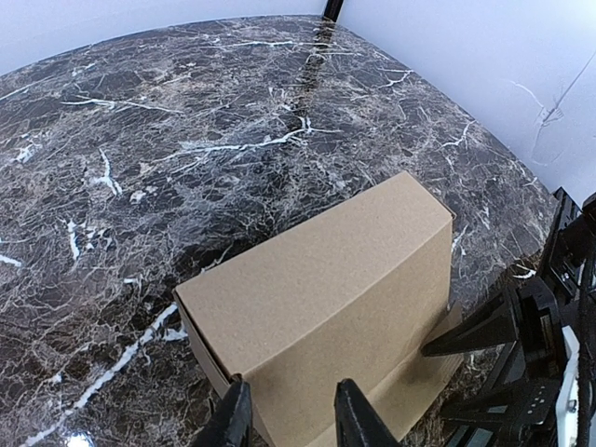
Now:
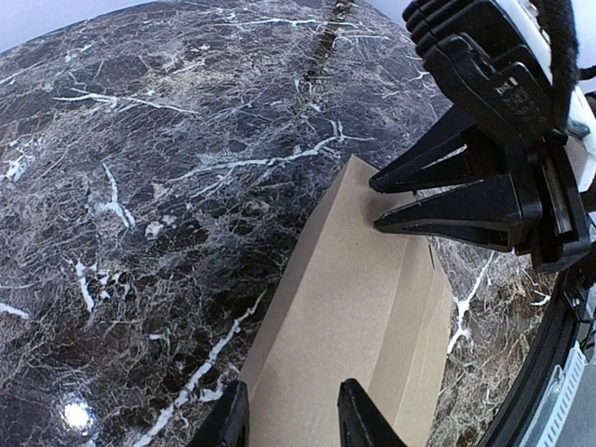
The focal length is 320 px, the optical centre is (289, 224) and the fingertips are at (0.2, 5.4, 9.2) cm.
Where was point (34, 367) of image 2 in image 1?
[19, 307]
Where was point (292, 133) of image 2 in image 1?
[264, 126]
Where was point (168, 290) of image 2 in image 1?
[144, 242]
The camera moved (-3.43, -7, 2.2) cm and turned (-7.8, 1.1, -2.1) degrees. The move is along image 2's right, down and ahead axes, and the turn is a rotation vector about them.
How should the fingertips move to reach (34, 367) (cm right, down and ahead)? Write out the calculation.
In image 1: (19, 307)
Lens distortion: too large to triangulate
Depth: about 16.0 cm
Right of the camera: about -18.0 cm
Down from the camera: about 10.1 cm
Offset = (right, down, depth) - fingertips = (-18.0, 10.1, 16.0) - (0.2, 5.4, 9.2) = (-18.2, 4.7, 6.8) cm
Would the fingertips close on that exact spot? no
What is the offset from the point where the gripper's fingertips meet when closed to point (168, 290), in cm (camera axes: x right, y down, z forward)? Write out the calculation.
In image 1: (144, 242)
Lens distortion: small
With the camera's turn undone = (144, 242) rotated by (7.8, -1.1, 2.1) degrees = (136, 193)
Shift in y = 193 - 290 = -97 px
Pixels from centre = 193 - 224 = -31 px
Depth = (focal length * move down - pixels from centre * move ahead) / shift = (320 * (-7) - (-31) * 2.2) / (-97) = (-2240 - (-68.2)) / (-97) = -2171.8 / (-97) = 22.4 cm
Right of the camera: about -9.1 cm
Down from the camera: about 4.9 cm
Offset = (right, down, depth) - fingertips = (-9.1, 4.9, 22.4) - (0.2, 5.4, 9.2) = (-9.3, -0.5, 13.2) cm
Would the fingertips close on that exact spot? no
